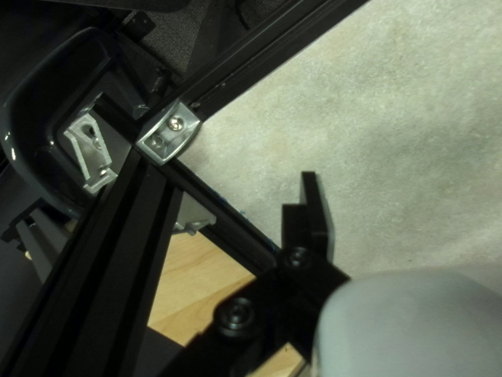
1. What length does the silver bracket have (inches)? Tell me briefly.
1.4 inches end to end.
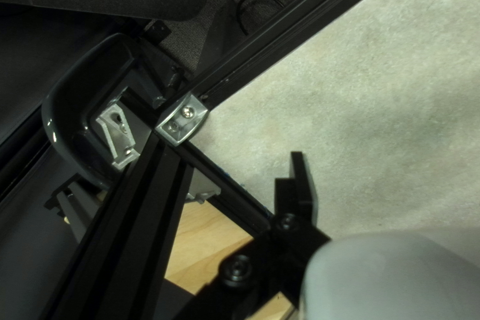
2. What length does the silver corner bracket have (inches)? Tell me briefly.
1.4 inches end to end.
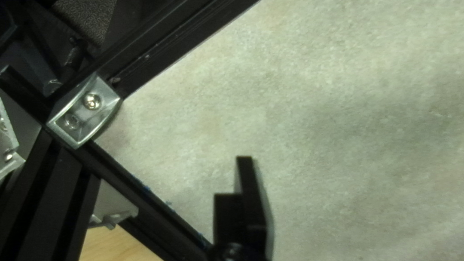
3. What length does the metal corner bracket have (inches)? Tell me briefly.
1.4 inches end to end.
